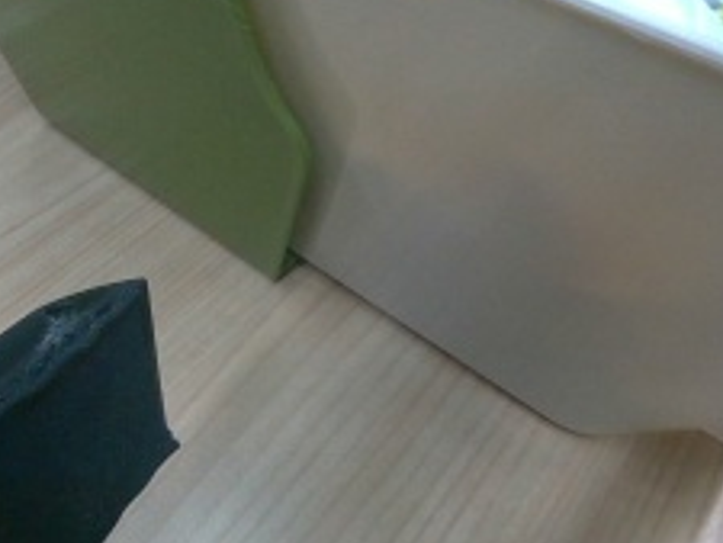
Q: What depth does the camera see the surface at (210, 210) at (inches)? No need to be exact. Reply in plain English.
A: Its depth is about 8 inches.
Q: How far off is the white side wall at pixel (560, 204) from whoever took this picture (inches)? No need to be exact. Reply in plain English.
A: I'd estimate 4 inches.
Q: Find the depth of the surface at (390, 175). Give it in inches. No need to be exact. Reply in plain English.
A: 5 inches.
Q: i need the depth for the surface at (676, 133)
Give it in inches. No need to be exact. Reply in plain English.
A: Approximately 3 inches.
Q: Say which is more distant from the camera: the surface at (448, 502) or the surface at (242, 348). Reply in plain English.
A: Farther: the surface at (242, 348)
Q: the camera and the surface at (547, 85) less than 8 inches apart? Return a boolean.
A: true
